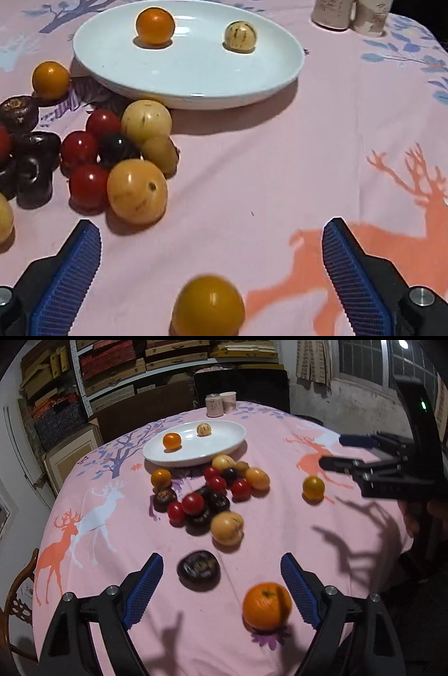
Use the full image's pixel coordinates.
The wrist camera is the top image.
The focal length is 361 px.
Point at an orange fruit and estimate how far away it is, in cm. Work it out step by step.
Pixel: (156, 26)
Edge pixels: (154, 49), (156, 7)
Apparent size = sqrt((156 - 154)^2 + (49 - 7)^2) = 42 px
Real size: about 5.0 cm
Distance from the camera = focal length * real size / apparent size = 361 * 5.0 / 42 = 43.0 cm
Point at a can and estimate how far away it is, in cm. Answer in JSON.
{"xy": [334, 1], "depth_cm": 53.9}
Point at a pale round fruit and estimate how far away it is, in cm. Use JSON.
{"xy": [240, 36], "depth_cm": 42.5}
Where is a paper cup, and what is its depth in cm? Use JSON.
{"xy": [373, 7], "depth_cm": 53.4}
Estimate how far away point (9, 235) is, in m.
0.208
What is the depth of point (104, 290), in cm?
18.9
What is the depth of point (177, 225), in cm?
23.4
